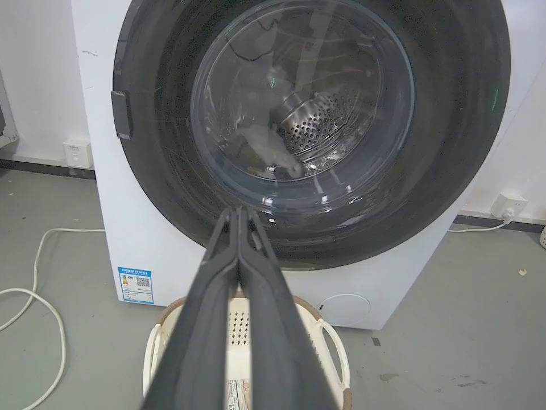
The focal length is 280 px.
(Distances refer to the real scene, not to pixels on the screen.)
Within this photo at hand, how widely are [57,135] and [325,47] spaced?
104.7 centimetres

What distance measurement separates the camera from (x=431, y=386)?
621mm

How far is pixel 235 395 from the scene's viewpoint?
503 mm

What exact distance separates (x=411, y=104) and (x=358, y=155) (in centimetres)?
10.5

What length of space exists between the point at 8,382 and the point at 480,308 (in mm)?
1143

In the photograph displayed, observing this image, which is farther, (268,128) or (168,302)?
(168,302)

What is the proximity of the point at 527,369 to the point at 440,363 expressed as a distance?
22.7 cm

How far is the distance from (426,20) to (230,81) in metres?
0.246

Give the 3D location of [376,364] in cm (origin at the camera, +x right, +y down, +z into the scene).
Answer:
(22.7, 35.3, 64.2)

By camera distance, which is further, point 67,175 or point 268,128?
point 67,175

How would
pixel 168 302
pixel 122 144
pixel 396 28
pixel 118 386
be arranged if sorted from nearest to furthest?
pixel 396 28 < pixel 122 144 < pixel 118 386 < pixel 168 302

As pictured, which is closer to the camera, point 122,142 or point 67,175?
point 122,142

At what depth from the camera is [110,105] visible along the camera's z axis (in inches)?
14.28

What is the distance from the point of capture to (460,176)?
15.57 inches

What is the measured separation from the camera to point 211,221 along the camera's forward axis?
17.34 inches

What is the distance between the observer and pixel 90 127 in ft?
1.248

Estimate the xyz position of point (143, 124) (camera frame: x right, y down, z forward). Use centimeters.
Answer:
(-17.8, -10.9, 36.1)

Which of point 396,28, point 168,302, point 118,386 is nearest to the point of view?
point 396,28

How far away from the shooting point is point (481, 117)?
35.6 centimetres

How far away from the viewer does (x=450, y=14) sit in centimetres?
30.5

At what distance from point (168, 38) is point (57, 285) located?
2.152ft

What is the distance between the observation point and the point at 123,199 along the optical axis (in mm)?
452

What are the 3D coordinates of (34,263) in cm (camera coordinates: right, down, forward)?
(-64.0, 15.9, 67.2)
